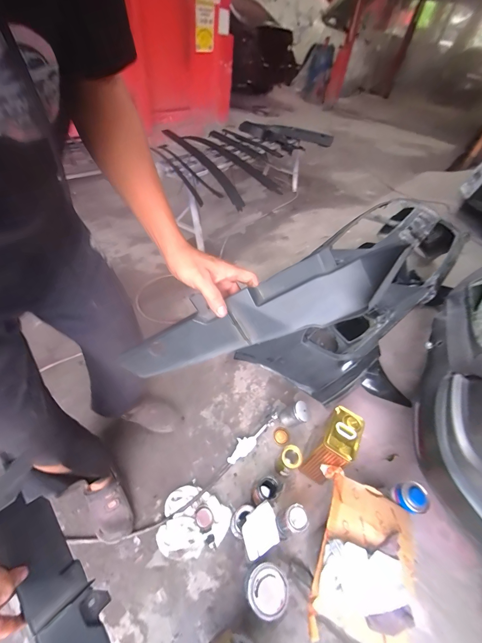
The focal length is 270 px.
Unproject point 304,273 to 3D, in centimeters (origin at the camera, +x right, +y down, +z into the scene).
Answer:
(9.4, -7.1, 40.8)

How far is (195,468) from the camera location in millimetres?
981

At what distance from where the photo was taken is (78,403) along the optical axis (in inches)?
45.46

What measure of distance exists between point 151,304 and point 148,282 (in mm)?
145

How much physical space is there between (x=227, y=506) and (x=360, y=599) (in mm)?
428

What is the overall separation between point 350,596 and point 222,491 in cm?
44.5

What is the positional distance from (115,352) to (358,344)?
0.908m

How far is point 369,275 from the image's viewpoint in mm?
370

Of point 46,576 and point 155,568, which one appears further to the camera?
point 155,568

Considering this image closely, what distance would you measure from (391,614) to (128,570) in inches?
27.47

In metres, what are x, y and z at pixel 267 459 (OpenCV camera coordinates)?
(0.097, 0.514, 1.028)

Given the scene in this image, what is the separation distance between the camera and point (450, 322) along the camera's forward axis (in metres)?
0.947

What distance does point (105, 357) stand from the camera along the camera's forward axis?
683 millimetres

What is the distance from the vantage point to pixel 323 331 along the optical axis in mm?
1257

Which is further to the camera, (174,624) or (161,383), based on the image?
(161,383)

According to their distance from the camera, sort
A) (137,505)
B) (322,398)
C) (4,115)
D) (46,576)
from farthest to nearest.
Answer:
(322,398) > (137,505) > (46,576) > (4,115)

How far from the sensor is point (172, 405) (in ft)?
3.737

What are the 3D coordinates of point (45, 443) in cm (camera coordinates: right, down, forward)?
(-38.7, 24.2, 54.4)

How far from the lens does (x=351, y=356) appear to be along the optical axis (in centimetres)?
109.1

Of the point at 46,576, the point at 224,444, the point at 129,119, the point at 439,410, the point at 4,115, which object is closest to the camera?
the point at 4,115

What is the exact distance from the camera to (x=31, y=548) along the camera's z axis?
1.441 ft

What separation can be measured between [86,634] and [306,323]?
1.983 feet

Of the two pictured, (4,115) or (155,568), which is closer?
(4,115)
